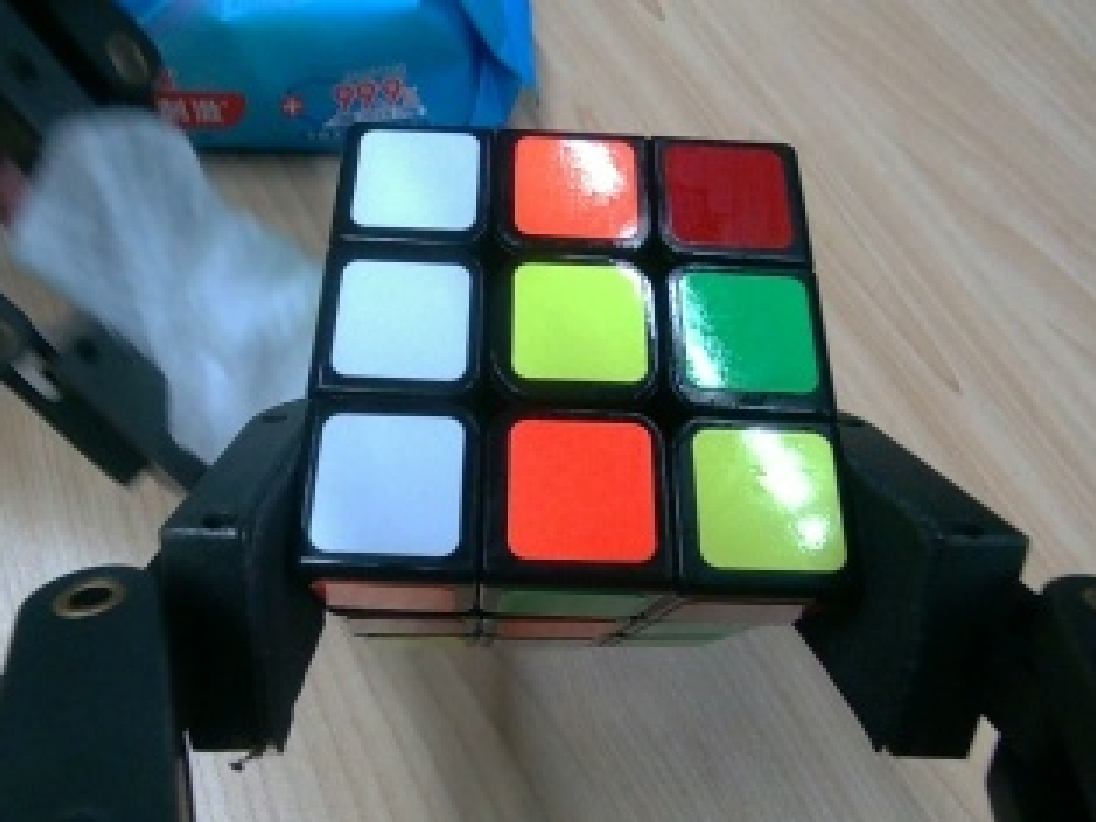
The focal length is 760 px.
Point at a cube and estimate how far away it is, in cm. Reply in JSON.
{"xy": [576, 421], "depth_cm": 7.0}
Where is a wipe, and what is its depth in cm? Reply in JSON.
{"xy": [155, 281], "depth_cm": 11.0}
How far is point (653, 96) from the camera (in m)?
0.275
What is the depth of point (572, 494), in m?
0.068
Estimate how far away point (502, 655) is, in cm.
18.3
